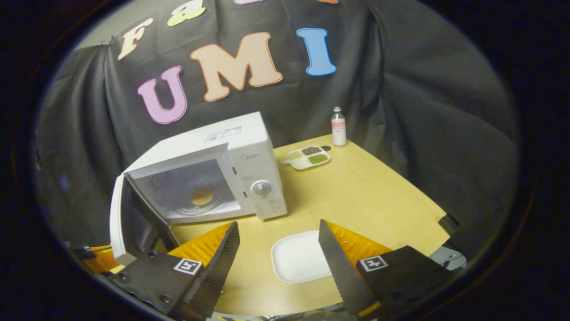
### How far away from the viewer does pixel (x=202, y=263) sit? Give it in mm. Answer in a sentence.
The range from the camera to pixel (x=202, y=263) is 70 mm.

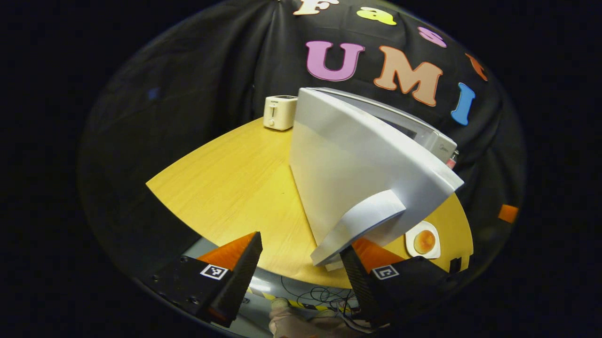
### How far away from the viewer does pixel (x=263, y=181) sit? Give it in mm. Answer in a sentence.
The range from the camera to pixel (x=263, y=181) is 367 mm.

